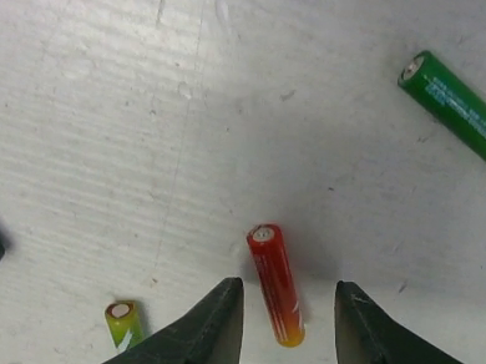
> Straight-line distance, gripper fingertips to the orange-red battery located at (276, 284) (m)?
0.004
